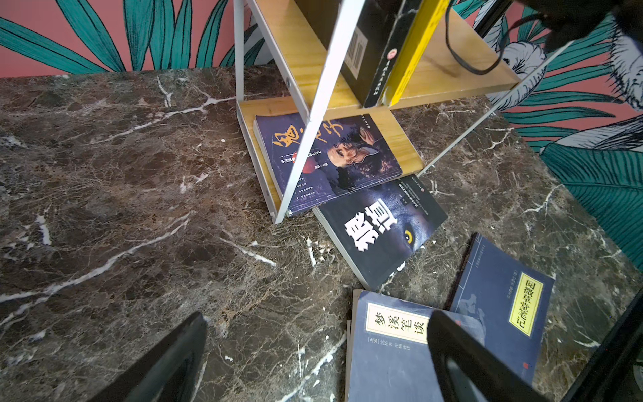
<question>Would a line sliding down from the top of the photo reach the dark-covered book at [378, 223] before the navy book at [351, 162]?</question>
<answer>No.</answer>
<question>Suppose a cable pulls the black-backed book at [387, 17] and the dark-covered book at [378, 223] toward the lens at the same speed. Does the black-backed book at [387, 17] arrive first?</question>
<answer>Yes.</answer>
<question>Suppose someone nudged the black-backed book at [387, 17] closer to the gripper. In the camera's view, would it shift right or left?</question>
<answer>Left.</answer>
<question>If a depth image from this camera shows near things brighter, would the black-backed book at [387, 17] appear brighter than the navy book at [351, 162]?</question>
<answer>Yes.</answer>
